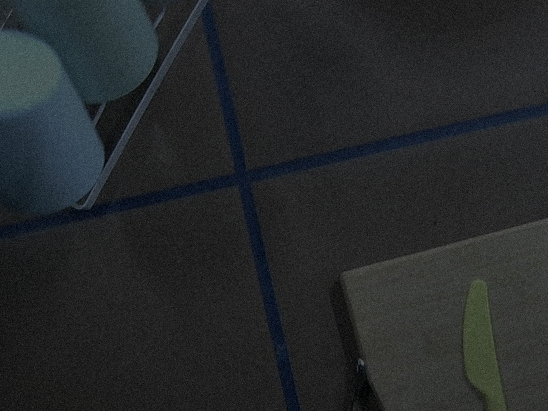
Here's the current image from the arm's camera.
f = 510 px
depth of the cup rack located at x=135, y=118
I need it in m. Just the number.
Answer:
0.396
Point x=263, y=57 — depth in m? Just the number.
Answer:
0.405
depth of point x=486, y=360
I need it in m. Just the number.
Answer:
0.365
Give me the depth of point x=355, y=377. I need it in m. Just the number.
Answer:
0.380
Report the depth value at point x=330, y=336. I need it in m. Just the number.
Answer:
0.383
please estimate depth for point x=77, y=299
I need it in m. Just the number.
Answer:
0.385
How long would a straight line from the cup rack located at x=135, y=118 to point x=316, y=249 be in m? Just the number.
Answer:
0.173
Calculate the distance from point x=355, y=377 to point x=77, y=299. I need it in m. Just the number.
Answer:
0.217
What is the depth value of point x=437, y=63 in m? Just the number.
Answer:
0.405
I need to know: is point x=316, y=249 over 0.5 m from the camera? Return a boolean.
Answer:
false
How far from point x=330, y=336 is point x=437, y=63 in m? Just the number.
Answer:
0.227
